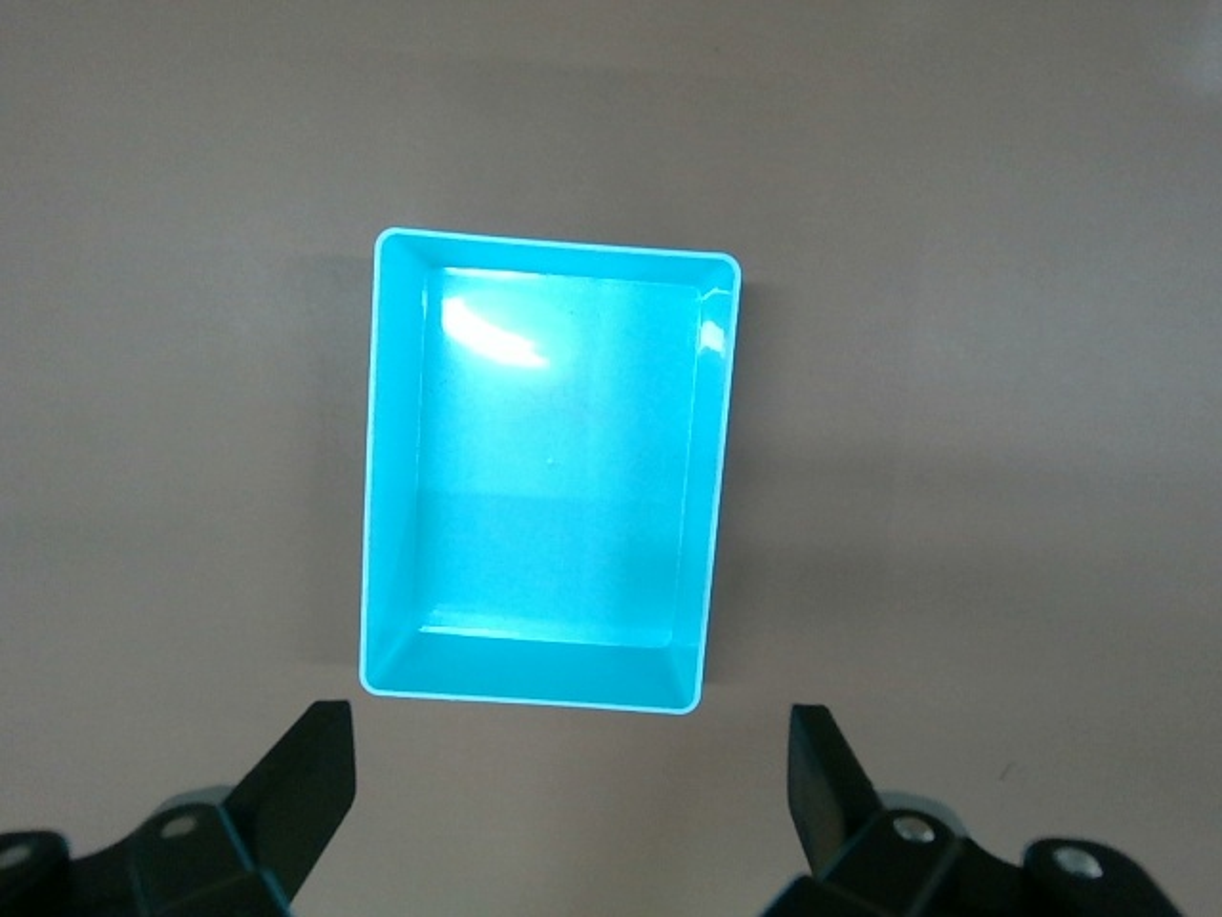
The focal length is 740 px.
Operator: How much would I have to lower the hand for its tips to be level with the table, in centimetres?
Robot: 44.6 centimetres.
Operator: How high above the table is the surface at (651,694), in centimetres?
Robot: 8.1 centimetres.
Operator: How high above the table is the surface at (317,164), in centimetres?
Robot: 0.0 centimetres.
